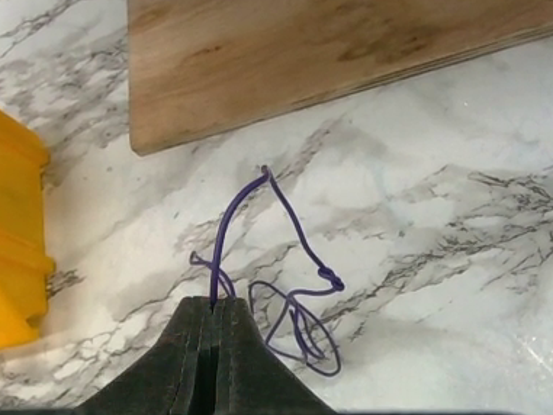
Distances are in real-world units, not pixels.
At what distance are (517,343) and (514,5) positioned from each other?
0.189 m

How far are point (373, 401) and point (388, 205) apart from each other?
0.108m

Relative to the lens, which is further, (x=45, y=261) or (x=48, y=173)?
(x=48, y=173)

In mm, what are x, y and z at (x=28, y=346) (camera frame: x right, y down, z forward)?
(-170, 95, 376)

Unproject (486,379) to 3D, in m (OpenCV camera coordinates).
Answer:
(0.103, 0.084, 0.281)

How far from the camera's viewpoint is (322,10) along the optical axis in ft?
1.235

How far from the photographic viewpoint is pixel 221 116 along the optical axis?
376 mm

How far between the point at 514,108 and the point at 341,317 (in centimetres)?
15.0

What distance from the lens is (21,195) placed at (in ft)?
1.266

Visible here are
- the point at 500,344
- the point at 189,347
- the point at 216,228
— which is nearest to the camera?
the point at 189,347

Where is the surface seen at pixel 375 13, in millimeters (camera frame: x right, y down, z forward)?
(60, -120, 363)

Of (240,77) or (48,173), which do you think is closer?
(240,77)

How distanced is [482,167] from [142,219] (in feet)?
0.702

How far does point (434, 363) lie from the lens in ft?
0.954

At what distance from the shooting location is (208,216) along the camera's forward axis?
36.5 cm

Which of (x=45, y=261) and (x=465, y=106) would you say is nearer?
(x=465, y=106)

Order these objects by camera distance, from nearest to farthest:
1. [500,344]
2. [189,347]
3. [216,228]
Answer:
[189,347] < [500,344] < [216,228]

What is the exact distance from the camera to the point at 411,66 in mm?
343

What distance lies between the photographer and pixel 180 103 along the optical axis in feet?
1.279

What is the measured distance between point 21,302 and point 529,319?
29.0 cm

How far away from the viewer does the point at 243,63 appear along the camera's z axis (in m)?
0.384

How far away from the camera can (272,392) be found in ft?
0.270

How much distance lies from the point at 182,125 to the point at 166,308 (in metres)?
0.123
